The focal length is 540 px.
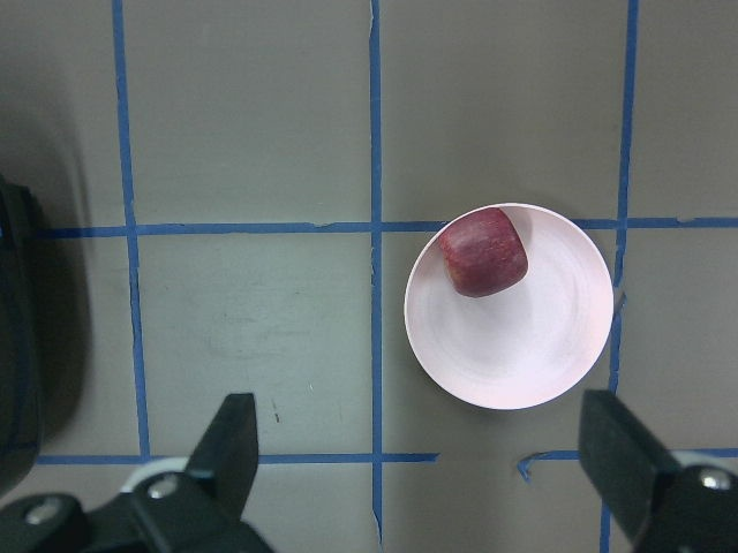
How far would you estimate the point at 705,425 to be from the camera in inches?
21.58

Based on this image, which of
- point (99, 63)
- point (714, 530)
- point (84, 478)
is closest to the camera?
point (714, 530)

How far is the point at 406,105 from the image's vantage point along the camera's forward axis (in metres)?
0.508

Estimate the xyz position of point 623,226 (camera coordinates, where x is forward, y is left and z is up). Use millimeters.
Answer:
(522, -237, 47)

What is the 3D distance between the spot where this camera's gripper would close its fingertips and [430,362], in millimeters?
359

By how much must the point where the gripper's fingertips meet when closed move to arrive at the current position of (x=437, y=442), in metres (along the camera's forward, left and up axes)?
(0.390, -0.049, -0.133)

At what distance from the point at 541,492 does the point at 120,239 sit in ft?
1.619

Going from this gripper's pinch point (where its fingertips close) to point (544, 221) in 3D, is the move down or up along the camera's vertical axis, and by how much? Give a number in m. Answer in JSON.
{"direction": "up", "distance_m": 0.088}

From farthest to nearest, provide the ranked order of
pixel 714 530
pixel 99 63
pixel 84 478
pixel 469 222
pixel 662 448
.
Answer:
pixel 84 478
pixel 99 63
pixel 469 222
pixel 662 448
pixel 714 530

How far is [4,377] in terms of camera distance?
456 mm

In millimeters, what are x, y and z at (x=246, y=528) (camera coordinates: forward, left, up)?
(80, 20, -38)

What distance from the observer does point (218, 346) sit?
1.758ft

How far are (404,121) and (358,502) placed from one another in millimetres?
386

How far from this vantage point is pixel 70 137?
0.510 m

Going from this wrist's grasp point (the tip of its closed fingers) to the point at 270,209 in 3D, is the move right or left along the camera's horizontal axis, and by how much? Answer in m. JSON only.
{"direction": "left", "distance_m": 0.115}

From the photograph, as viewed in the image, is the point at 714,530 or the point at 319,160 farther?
the point at 319,160

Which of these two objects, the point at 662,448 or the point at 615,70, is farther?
the point at 615,70

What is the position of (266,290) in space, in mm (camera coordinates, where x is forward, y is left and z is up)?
(529, 109, -16)

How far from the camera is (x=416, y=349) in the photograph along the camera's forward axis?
50.6 cm

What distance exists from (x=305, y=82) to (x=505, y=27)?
19.3 centimetres

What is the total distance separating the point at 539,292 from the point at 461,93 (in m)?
0.203

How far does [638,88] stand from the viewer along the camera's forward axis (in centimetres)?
50.6

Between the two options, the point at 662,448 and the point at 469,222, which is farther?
the point at 469,222

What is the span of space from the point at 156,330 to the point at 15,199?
17.3cm

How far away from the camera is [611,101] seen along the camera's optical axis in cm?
50.8

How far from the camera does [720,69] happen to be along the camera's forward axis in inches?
19.87

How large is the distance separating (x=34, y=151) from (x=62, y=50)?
9.9 cm
